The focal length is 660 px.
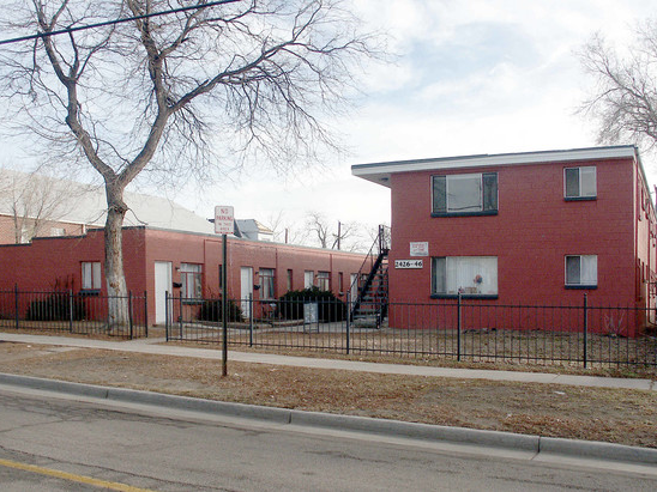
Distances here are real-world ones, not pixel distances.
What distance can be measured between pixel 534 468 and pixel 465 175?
16.1 meters

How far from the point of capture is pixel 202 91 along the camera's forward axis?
20.8 m

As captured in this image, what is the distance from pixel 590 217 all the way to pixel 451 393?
12.7 meters

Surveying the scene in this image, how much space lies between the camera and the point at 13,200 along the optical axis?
1664 inches

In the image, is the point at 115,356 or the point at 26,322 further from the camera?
the point at 26,322

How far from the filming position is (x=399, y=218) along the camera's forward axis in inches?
908

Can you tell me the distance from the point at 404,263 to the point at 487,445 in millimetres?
15098

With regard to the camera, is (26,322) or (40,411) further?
(26,322)

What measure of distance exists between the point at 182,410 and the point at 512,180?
1504 cm

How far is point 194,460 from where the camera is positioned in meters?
6.99

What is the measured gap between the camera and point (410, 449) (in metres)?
7.82

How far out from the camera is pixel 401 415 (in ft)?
29.3

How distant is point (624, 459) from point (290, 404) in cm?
452

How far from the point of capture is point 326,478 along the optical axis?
21.2 feet

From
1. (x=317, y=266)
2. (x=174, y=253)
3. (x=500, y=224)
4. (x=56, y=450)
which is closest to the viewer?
(x=56, y=450)

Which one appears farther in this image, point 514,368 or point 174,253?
point 174,253

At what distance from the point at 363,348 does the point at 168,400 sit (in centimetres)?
582

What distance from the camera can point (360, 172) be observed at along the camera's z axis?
23.6 meters

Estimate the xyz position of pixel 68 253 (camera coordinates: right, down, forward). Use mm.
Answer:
(-10329, 287, 26081)

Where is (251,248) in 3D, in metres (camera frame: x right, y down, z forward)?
(-3.71, 0.12, 31.44)

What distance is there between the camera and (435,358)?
14069 millimetres

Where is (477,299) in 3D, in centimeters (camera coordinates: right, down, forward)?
(500, 181, 2198)

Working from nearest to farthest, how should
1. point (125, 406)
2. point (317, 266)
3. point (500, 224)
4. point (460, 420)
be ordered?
point (460, 420) → point (125, 406) → point (500, 224) → point (317, 266)
